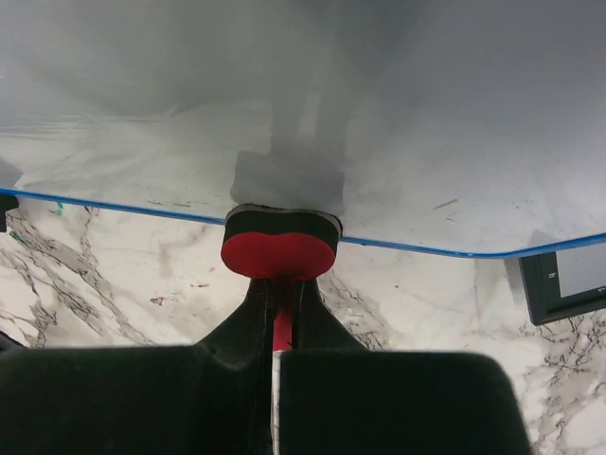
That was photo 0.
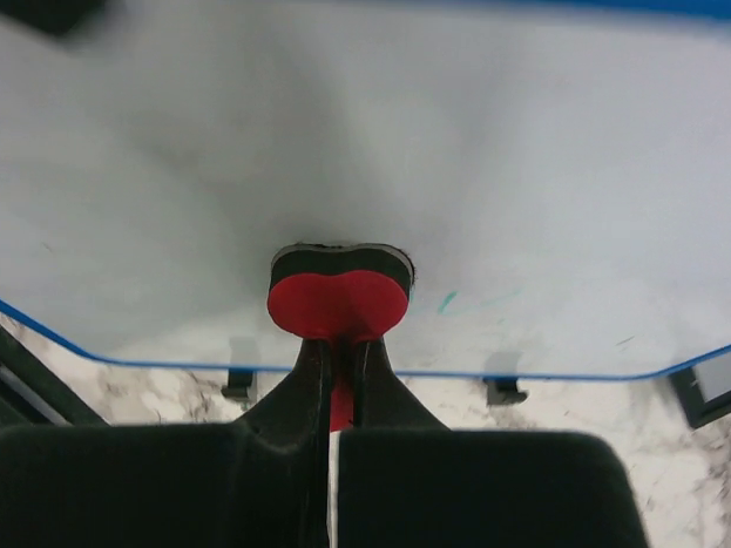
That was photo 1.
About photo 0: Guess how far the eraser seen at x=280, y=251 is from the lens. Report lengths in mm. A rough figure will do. Its depth is about 117 millimeters.
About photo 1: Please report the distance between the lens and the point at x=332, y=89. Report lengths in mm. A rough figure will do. The depth is 77 millimeters.
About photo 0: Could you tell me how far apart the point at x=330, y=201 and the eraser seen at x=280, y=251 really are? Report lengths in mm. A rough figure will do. I'd say 22 millimeters.
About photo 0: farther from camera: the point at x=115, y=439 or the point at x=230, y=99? The point at x=230, y=99.
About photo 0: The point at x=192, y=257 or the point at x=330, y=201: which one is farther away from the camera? The farther one is the point at x=192, y=257.
